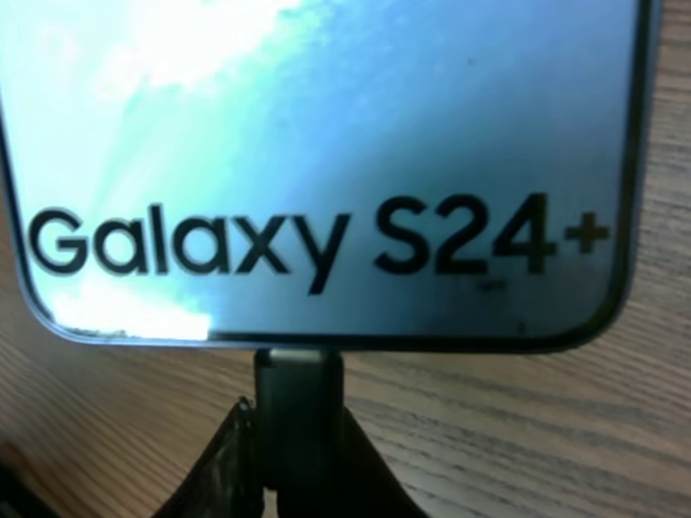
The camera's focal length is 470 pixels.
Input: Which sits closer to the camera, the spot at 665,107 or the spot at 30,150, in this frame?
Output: The spot at 30,150.
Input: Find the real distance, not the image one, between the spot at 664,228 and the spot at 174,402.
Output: 9.4 in.
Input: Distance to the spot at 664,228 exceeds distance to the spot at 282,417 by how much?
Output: 4.1 in.
